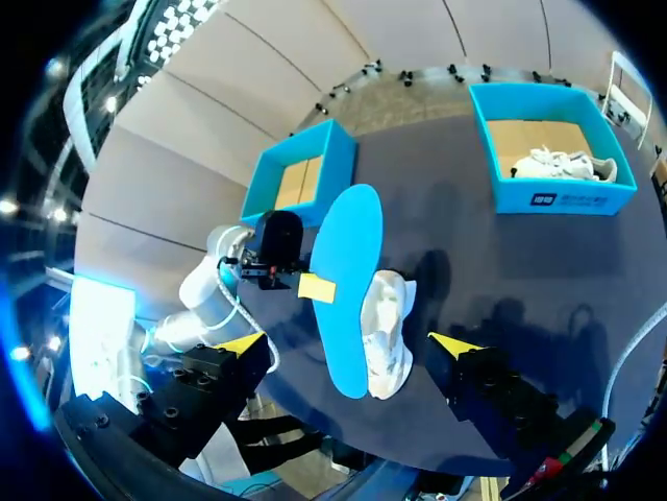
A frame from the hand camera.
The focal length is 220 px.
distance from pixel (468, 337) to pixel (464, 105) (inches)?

70.0

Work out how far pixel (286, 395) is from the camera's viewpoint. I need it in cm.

61.3

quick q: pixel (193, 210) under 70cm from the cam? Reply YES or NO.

NO

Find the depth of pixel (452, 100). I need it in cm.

134.0

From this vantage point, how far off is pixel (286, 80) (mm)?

1747

